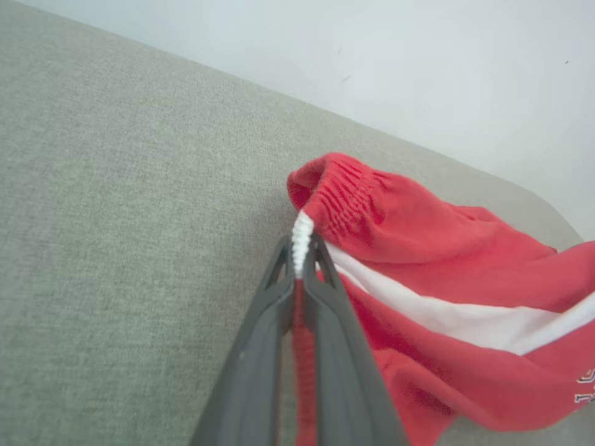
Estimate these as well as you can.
Q: camera to the spot at pixel (x=528, y=17) distance pls
Give it in mm.
A: About 486 millimeters
Q: Determine whether the spot at pixel (x=129, y=384) is positioned farther from the camera than the spot at pixel (x=469, y=62). (Y/N)
A: N
Q: What is the distance between the camera and the spot at pixel (x=266, y=228)? Give it in mm.
A: About 188 millimeters
Q: between the spot at pixel (x=501, y=173) and the spot at pixel (x=7, y=55) which is further from camera
A: The spot at pixel (x=501, y=173)
